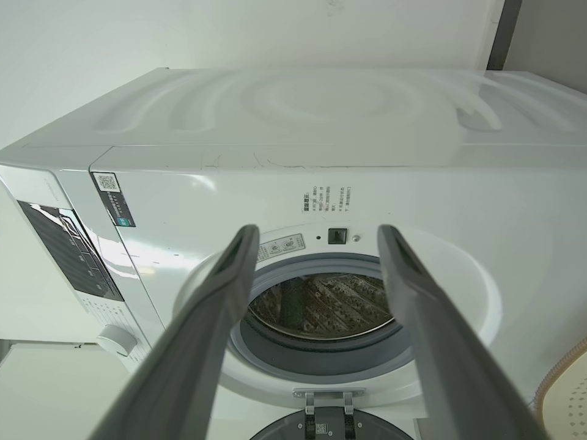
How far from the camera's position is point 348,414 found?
578 mm

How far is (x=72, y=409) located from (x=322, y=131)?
1.543 metres

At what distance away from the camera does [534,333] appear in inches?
17.37

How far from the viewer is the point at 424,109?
428 mm

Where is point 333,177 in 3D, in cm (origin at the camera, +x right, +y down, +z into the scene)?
(3.8, -4.1, 28.9)

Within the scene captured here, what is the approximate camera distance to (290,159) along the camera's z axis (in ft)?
0.982

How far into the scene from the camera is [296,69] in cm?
67.8

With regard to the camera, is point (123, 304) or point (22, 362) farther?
point (22, 362)

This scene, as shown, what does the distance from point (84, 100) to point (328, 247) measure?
0.849 meters

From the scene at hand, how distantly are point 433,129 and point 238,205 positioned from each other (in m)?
0.252

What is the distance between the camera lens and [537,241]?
0.329 meters

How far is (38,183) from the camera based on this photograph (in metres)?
0.317

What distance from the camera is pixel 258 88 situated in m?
0.532

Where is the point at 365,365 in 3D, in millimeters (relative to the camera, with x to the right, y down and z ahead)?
(136, 278, 569)

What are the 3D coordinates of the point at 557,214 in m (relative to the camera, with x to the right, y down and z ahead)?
(0.288, -0.006, 0.306)

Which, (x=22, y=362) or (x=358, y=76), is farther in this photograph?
(x=22, y=362)

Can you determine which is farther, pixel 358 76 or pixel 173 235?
pixel 358 76

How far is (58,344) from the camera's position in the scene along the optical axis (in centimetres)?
149.0

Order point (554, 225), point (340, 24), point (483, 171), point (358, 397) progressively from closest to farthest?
point (483, 171)
point (554, 225)
point (358, 397)
point (340, 24)

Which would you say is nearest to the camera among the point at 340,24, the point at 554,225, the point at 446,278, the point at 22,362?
the point at 554,225

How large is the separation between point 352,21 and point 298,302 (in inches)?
27.93

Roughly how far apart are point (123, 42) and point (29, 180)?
0.612 m

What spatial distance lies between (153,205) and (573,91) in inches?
29.38
